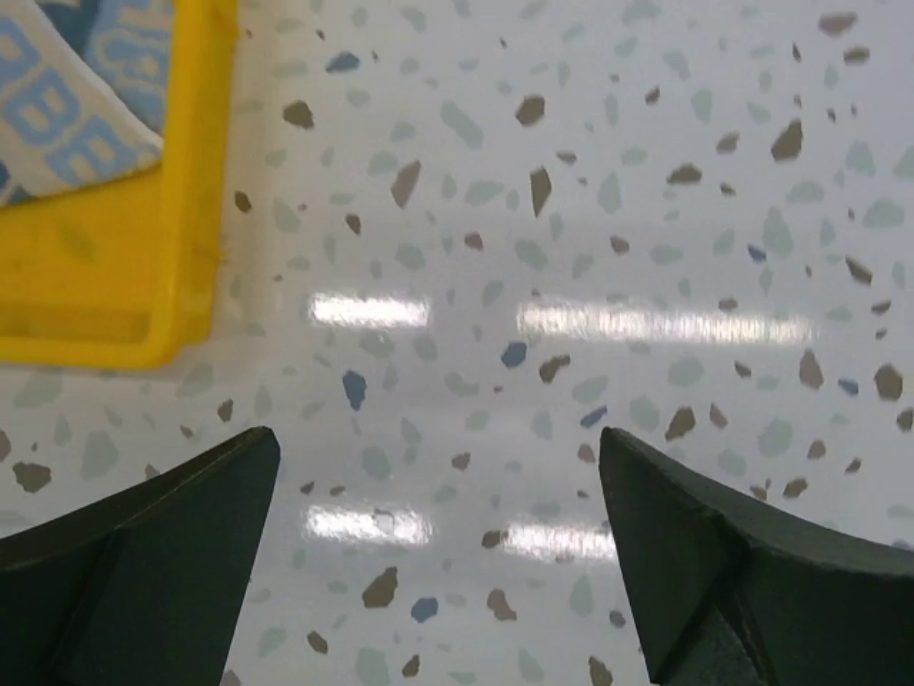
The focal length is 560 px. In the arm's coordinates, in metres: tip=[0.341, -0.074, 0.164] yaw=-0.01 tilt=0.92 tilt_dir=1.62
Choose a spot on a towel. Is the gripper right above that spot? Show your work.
Towel: pixel (83, 63)
Where the gripper would land: (470, 413)
Gap right in the image ≈ -0.212 m
Gap up in the image ≈ 0.192 m
Image right, in the arm's axes = (cos(yaw), sin(yaw)) = (cos(-0.01), sin(-0.01)) = (1.000, -0.010)
Image up, in the arm's axes = (-sin(yaw), cos(yaw)) = (0.010, 1.000)
Move = gap right × image right + gap up × image up = -0.212 × (1.000, -0.010) + 0.192 × (0.010, 1.000) = (-0.210, 0.194) m
Goal = tip + move = (0.341, -0.074) + (-0.210, 0.194) = (0.131, 0.120) m
Distance to move = √((-0.210)² + 0.194²) = 0.286 m
Lined up (within 0.02 m)? 0.286 ≥ 0.02, so no
